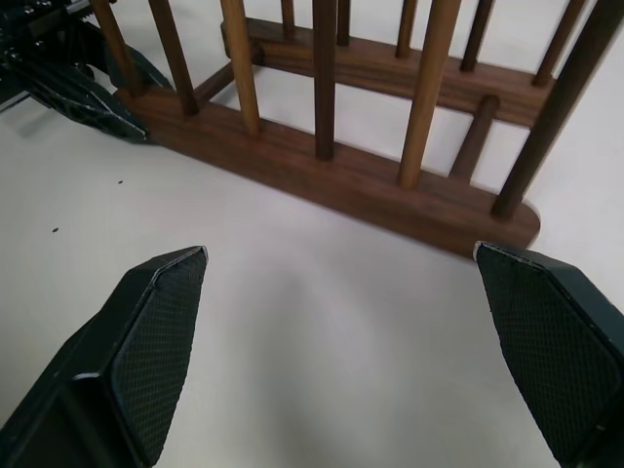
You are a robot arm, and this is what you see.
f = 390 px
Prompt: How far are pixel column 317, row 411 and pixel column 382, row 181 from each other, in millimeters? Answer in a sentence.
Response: That's roughly 93 mm.

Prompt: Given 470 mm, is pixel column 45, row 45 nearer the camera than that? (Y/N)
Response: Y.

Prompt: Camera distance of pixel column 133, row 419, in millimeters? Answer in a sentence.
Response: The camera is 61 mm from pixel column 133, row 419.

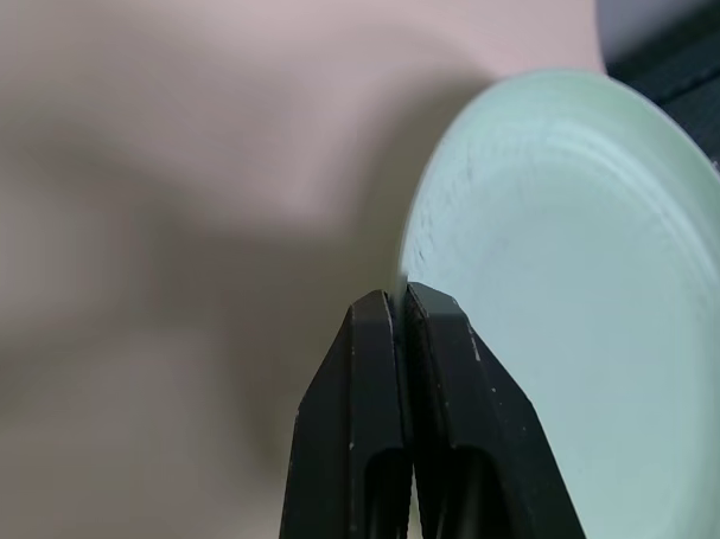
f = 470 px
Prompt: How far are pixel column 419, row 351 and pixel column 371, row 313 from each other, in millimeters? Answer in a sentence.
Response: That's roughly 11 mm.

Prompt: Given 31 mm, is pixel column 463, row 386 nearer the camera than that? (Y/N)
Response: N.

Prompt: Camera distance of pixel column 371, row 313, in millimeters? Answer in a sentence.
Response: The camera is 82 mm from pixel column 371, row 313.

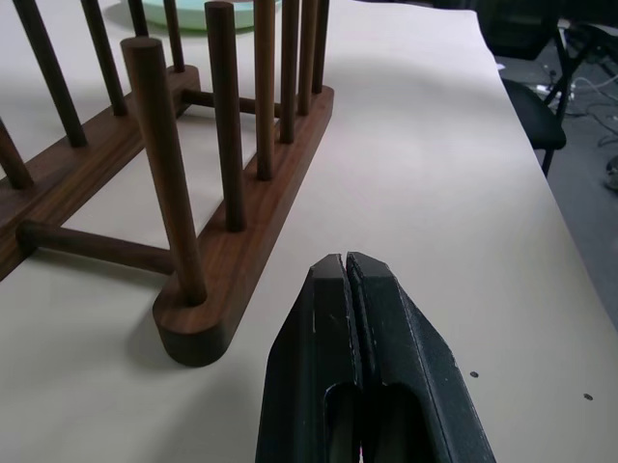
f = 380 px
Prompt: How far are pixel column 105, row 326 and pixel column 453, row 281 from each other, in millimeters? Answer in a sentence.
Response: That's roughly 134 mm.

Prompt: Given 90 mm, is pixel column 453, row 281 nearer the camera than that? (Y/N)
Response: N.

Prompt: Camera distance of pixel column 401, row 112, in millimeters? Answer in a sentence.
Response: The camera is 283 mm from pixel column 401, row 112.

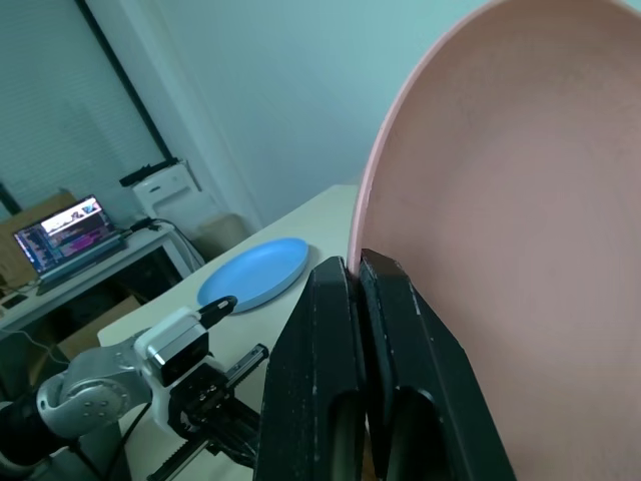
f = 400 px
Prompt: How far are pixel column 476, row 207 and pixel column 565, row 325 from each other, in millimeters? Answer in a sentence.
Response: That's roughly 53 mm.

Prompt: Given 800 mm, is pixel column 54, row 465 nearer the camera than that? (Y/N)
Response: Y.

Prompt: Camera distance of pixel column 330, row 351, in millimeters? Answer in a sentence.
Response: The camera is 64 mm from pixel column 330, row 351.

